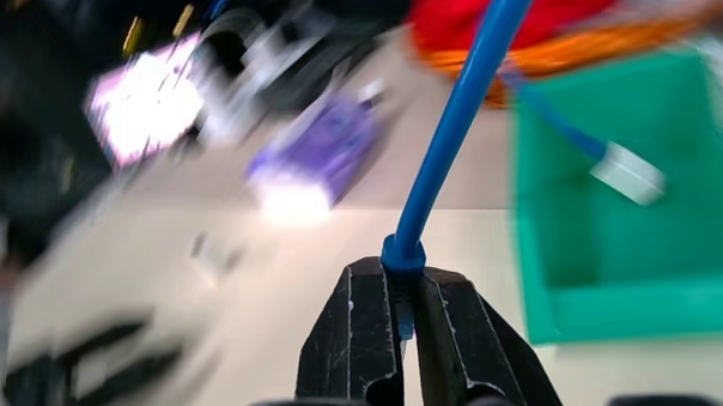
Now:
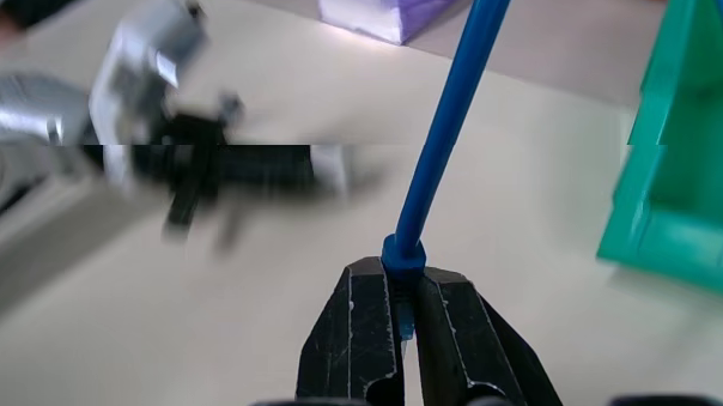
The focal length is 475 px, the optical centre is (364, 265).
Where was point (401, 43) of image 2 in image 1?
[329, 210]
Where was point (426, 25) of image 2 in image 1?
[346, 188]
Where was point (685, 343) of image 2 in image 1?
hidden
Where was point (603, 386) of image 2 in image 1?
out of view
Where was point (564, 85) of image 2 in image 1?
[468, 203]
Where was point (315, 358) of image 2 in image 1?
on the gripper
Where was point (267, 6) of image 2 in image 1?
[213, 210]
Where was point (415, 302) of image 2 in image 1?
on the gripper
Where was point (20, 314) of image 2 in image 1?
out of view
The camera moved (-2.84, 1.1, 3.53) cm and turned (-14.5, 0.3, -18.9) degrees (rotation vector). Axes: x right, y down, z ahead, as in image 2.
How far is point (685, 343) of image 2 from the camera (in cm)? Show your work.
In image 1: hidden, so can't triangulate
Depth ≈ 19.3 cm
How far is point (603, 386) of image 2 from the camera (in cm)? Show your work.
In image 1: out of view, so can't triangulate
Depth ≈ 19.0 cm
